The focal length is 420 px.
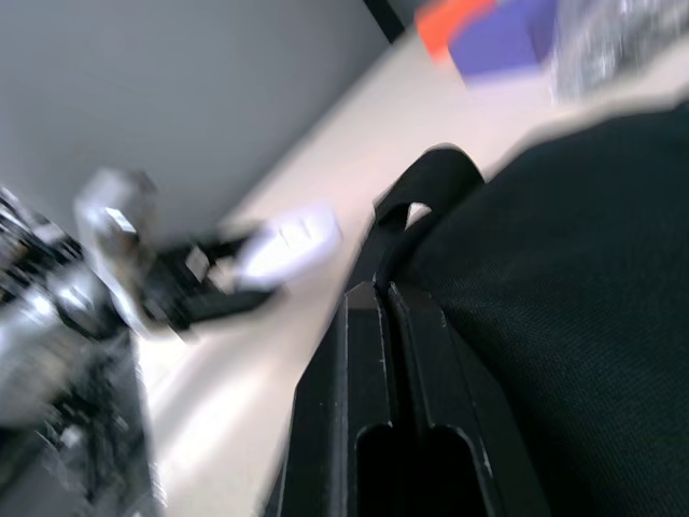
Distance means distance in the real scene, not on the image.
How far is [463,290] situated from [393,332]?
0.027 meters

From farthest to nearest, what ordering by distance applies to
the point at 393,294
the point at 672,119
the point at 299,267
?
1. the point at 299,267
2. the point at 672,119
3. the point at 393,294

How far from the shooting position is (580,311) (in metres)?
0.084

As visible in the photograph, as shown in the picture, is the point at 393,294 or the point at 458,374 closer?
the point at 458,374

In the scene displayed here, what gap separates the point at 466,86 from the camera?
417 millimetres

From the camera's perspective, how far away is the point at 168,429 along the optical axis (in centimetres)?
33.7

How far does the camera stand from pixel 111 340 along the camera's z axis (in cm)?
30.5

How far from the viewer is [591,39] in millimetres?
335

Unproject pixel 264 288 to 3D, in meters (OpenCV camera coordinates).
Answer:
(-0.050, 0.019, 0.264)

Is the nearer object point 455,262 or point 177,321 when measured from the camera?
point 455,262

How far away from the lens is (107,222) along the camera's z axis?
244 millimetres

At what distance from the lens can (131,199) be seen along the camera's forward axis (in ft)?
0.825

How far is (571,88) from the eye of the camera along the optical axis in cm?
31.4

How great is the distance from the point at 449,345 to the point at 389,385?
0.048ft

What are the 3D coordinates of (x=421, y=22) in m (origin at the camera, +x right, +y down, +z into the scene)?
(0.097, -0.294, 0.524)

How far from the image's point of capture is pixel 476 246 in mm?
110

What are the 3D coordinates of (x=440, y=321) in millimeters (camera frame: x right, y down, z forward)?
(18, 12, 79)

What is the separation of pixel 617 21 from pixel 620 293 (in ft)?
1.148

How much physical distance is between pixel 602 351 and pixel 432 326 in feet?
0.106

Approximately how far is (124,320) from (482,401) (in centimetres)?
28.8

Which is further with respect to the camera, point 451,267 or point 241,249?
point 241,249

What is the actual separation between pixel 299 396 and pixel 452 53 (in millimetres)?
453

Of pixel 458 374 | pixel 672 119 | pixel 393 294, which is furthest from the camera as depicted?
pixel 672 119
